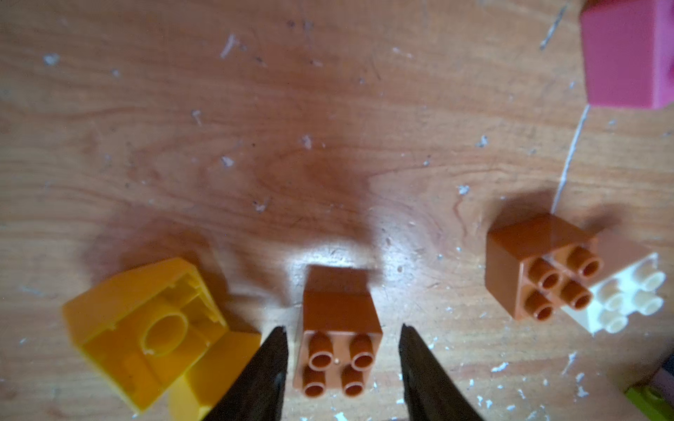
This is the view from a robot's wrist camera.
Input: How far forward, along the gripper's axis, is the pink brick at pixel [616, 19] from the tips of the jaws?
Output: Roughly 0.024 m
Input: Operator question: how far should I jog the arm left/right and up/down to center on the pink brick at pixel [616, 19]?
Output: Right 0.083 m / up 0.102 m
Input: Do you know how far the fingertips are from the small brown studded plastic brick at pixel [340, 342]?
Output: Roughly 0.006 m
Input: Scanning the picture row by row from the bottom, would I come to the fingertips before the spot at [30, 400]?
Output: No
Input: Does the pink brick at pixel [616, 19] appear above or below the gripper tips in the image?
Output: Above
